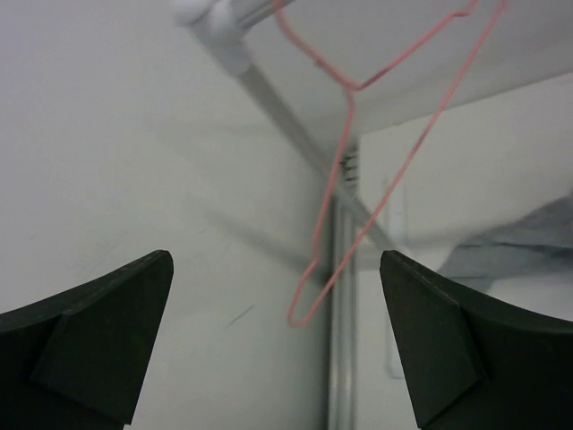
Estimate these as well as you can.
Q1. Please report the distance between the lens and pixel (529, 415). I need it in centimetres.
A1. 6.4 centimetres

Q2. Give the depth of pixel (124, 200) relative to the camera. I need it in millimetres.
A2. 425 millimetres

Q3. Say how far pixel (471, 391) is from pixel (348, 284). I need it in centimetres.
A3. 59.9 centimetres

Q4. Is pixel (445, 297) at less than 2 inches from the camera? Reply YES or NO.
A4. NO

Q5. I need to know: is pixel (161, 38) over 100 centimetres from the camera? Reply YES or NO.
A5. NO

